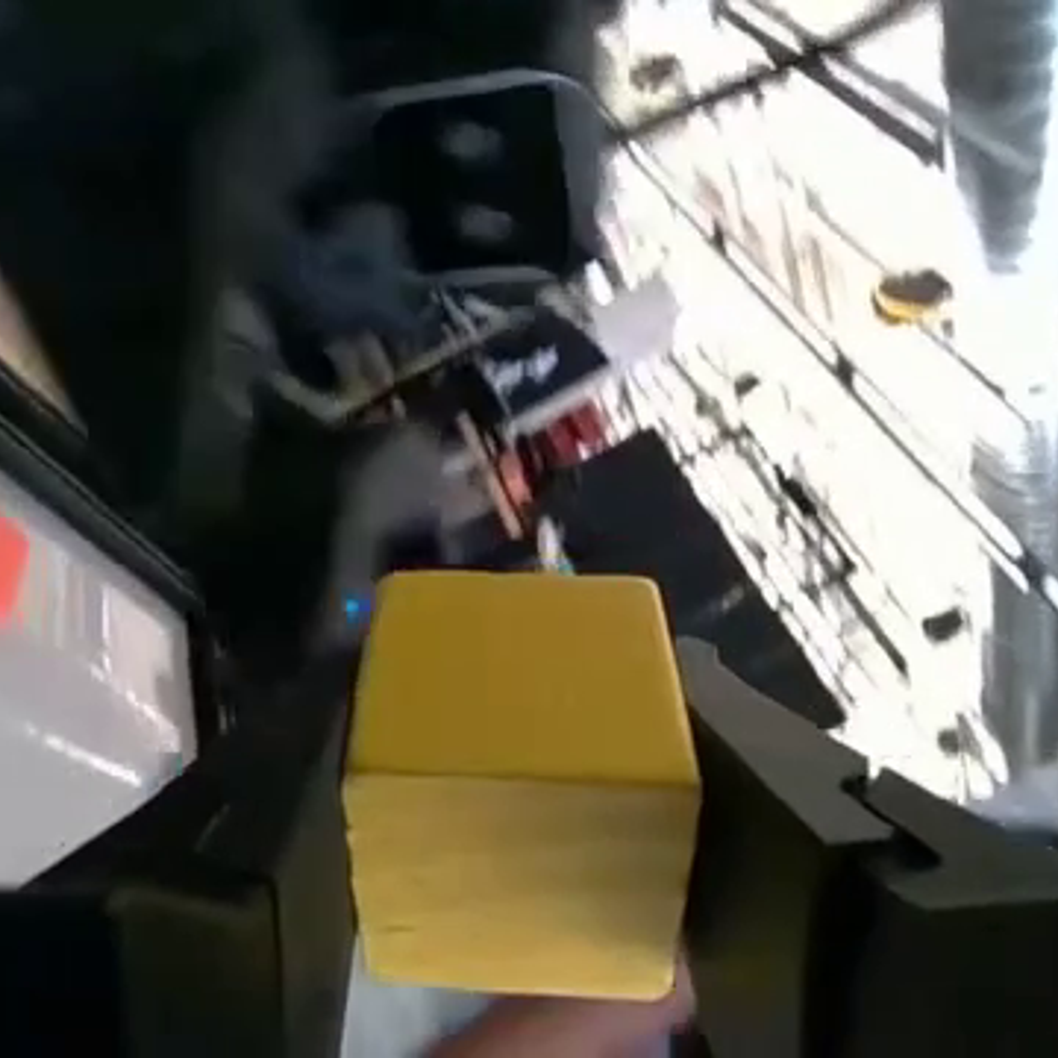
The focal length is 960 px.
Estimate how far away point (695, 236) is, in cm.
393.4
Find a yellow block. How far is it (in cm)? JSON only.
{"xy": [521, 792], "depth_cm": 8.2}
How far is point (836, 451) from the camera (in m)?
3.793
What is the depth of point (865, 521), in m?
3.765
